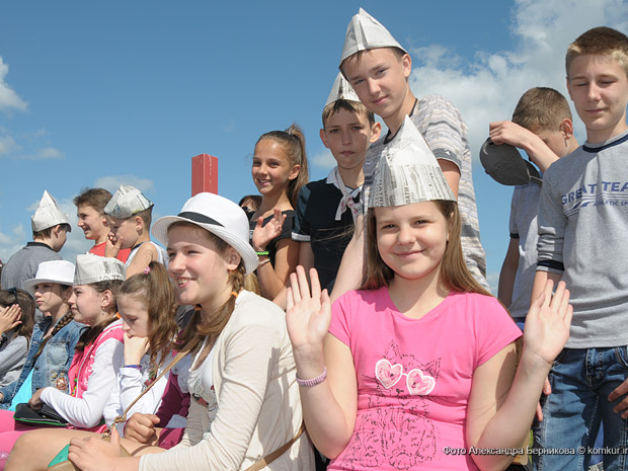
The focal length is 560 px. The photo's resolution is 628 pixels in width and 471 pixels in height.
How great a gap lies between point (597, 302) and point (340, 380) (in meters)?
1.17

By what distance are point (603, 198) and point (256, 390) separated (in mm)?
1726

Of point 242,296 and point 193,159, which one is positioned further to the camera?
point 193,159

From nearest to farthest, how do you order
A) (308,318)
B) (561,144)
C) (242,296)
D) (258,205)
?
(308,318) < (242,296) < (561,144) < (258,205)

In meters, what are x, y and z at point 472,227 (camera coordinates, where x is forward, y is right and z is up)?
(2.74, 0.77, 0.04)

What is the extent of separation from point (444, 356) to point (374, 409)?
1.12 feet

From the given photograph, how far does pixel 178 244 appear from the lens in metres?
2.84

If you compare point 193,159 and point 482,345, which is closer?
point 482,345

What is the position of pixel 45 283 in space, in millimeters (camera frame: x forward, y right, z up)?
(5496, -2652, -469)

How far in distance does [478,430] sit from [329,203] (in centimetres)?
210

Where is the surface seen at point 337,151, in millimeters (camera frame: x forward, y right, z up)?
(3843, 163, 577)

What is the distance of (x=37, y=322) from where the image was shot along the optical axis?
6001 millimetres

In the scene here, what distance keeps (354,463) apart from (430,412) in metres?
0.34

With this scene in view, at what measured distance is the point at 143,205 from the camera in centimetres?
560

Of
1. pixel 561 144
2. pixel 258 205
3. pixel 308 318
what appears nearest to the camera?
pixel 308 318

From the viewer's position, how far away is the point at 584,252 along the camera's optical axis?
2.50m

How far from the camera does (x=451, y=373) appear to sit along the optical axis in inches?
83.3

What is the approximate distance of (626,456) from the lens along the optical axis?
231 centimetres

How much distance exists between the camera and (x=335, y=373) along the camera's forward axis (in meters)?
2.22

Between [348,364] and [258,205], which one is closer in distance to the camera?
[348,364]

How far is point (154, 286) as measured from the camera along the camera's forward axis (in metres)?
4.22

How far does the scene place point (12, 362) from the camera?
5998 millimetres

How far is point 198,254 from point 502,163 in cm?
165
